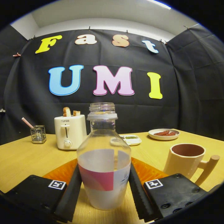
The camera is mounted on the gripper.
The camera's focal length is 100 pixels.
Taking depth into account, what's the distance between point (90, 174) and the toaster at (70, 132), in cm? 31
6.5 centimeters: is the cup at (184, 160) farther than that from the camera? yes
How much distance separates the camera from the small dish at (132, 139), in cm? 50
